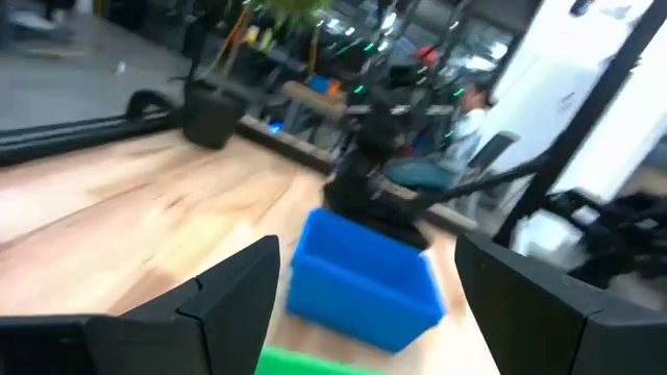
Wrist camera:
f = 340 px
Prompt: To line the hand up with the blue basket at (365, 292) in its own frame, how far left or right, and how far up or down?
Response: Move 1.4 cm right and 13.1 cm down.

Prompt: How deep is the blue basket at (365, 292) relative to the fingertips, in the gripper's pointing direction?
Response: About 15.4 cm along the axis.

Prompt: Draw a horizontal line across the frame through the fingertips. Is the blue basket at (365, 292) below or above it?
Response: In the frame, the blue basket at (365, 292) is below the fingertips.

